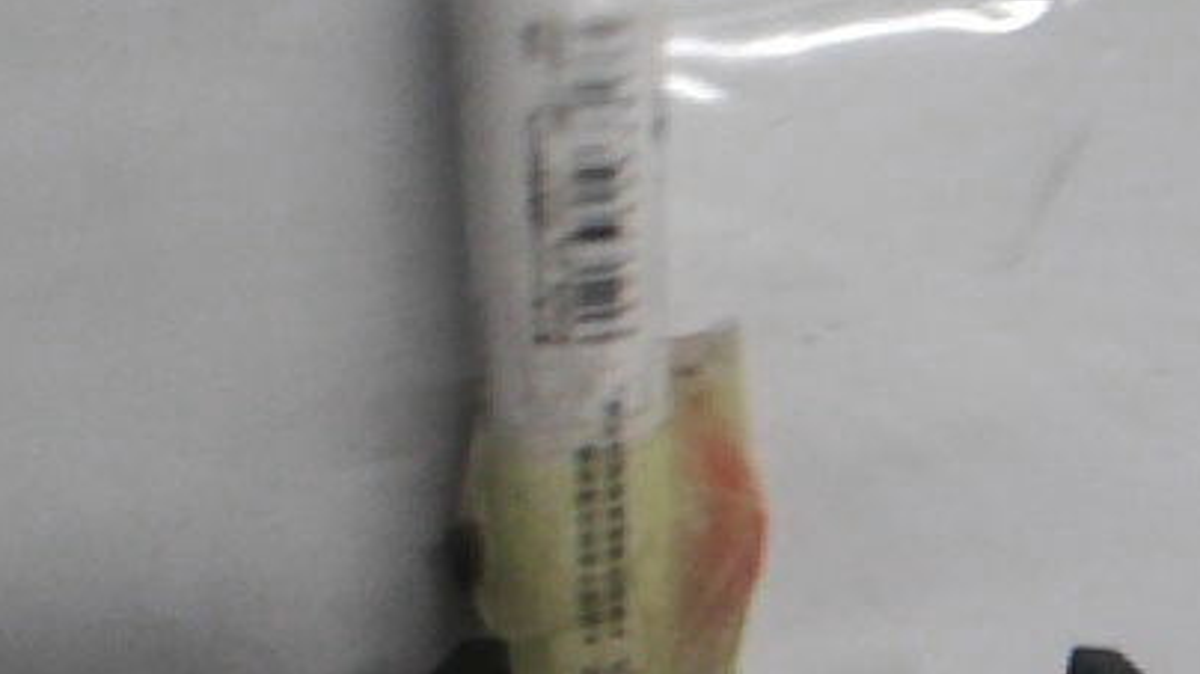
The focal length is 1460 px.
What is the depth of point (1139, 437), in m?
0.163
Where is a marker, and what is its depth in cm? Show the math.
Location: (568, 426)
Endpoints: (477, 442), (673, 435)
Apparent size = sqrt((673 - 477)^2 + (442 - 435)^2) = 196 px
Real size ≈ 1.5 cm
Distance = focal length * real size / apparent size = 1460 * 1.5 / 196 = 11.2 cm
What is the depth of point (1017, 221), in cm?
15.0
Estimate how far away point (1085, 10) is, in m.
0.146
